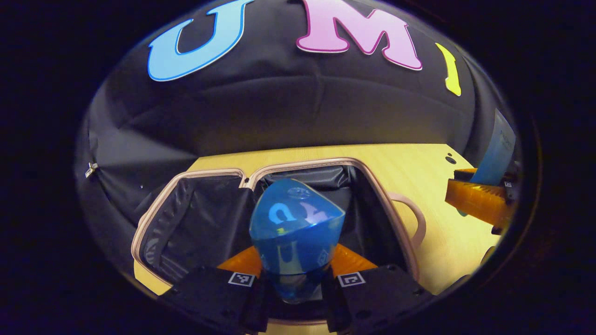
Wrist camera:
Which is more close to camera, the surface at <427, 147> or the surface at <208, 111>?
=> the surface at <208, 111>
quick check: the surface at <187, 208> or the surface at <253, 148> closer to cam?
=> the surface at <187, 208>
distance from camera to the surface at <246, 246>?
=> 17.4cm
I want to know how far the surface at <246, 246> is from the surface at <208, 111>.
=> 38.5cm
